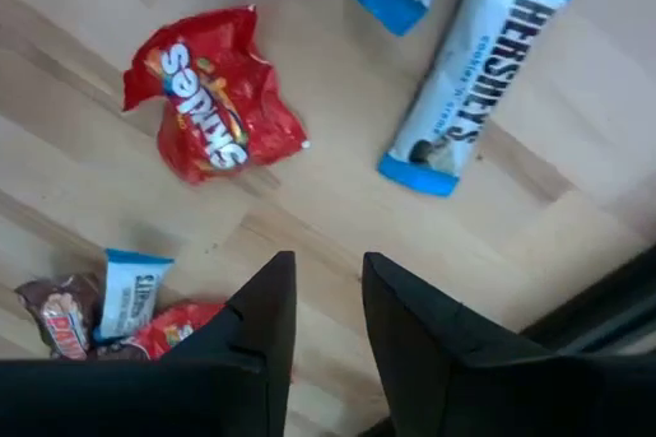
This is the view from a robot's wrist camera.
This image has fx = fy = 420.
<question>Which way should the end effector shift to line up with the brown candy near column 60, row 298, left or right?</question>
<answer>Hmm, left.</answer>
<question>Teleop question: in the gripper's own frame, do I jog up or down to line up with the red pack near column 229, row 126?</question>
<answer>You'd move up.</answer>
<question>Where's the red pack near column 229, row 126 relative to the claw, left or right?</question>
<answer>Looks like left.</answer>
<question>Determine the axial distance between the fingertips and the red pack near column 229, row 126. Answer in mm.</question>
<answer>Around 70 millimeters to go.</answer>
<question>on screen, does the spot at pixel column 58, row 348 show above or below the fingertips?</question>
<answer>The spot at pixel column 58, row 348 appears below the fingertips in the image.</answer>
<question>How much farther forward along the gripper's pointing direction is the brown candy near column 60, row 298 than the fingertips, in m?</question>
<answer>Approx. 0.100 meters.</answer>
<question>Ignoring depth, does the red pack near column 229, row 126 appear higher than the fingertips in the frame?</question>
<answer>Yes.</answer>
